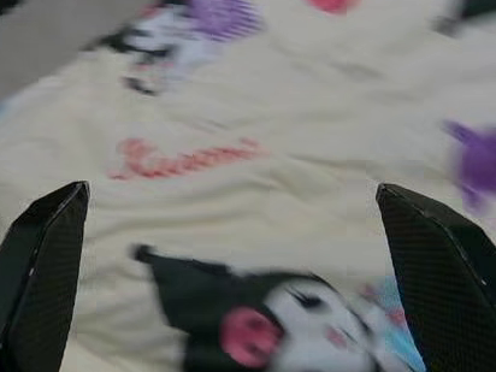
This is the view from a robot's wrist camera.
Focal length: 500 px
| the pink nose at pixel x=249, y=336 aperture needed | 4.1 centimetres |
